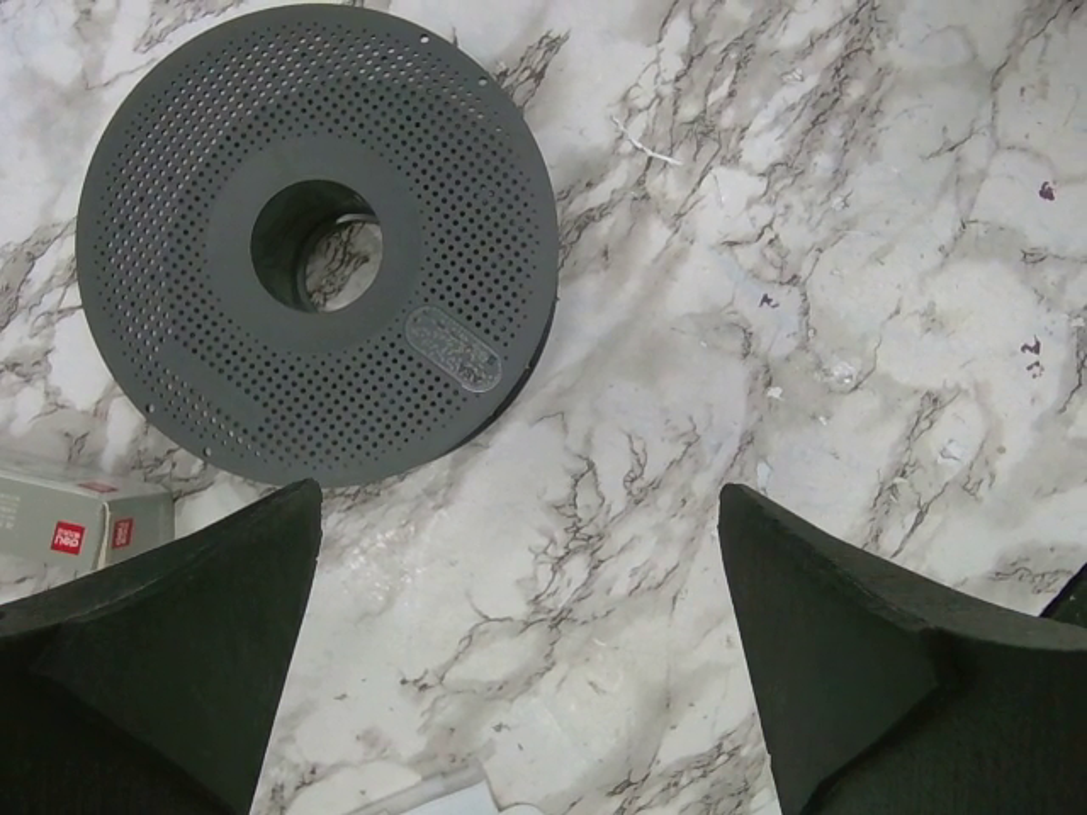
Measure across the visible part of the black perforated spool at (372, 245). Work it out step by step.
True size ≈ 19.8 cm
Opposite edges: (77, 245), (556, 245)
Size in the image = 556 − 77 = 479 px
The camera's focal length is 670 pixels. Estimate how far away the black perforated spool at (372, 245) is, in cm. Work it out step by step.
Distance = focal length × true size ÷ size in the image = 670 × 19.8 ÷ 479 = 27.7 cm
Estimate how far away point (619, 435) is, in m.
0.337
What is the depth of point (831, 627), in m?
0.091
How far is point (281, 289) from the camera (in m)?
0.300
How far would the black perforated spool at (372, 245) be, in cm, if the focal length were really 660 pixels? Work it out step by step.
Distance = focal length × true size ÷ size in the image = 660 × 19.8 ÷ 479 = 27.3 cm
